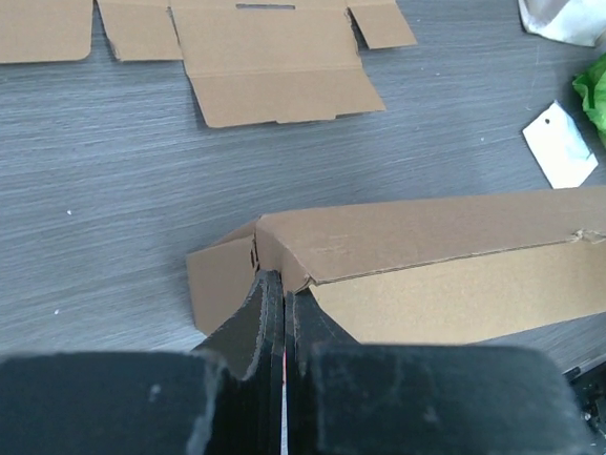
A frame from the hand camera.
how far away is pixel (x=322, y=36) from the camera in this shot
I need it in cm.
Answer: 40.7 cm
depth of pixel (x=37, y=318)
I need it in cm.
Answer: 28.3 cm
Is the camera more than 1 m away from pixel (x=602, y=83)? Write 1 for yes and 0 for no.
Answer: 0
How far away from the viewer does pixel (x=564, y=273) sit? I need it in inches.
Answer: 8.9 in
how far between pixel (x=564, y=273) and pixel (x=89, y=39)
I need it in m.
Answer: 0.361 m
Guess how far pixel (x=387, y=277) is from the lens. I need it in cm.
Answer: 17.5 cm
